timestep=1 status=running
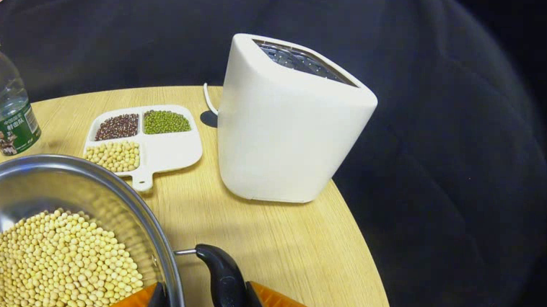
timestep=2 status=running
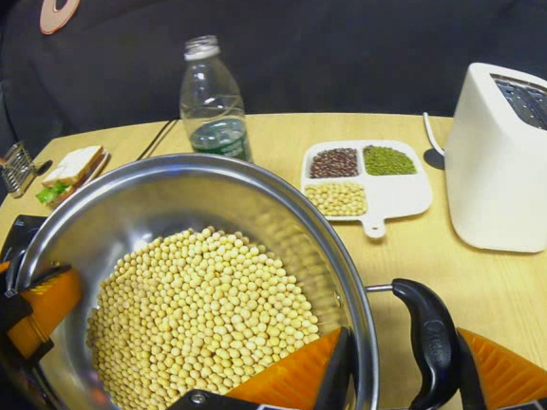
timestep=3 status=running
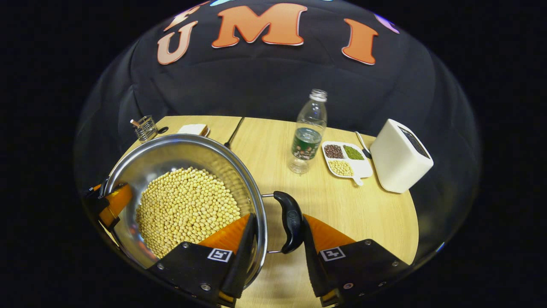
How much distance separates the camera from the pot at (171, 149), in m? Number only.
0.185
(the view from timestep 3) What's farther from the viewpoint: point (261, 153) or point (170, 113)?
point (170, 113)
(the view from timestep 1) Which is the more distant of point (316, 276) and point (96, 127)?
point (96, 127)
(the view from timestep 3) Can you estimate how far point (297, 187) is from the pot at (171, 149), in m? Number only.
0.292
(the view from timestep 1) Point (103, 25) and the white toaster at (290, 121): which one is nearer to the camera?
white toaster at (290, 121)
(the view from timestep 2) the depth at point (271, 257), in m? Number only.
0.227
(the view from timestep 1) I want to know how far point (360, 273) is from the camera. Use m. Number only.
0.217
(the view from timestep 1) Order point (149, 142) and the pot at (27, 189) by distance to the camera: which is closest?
pot at (27, 189)
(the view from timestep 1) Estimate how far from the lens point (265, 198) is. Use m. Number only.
0.245
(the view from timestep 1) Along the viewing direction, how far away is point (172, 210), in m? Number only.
0.213
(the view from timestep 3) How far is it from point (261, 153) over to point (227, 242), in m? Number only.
0.344
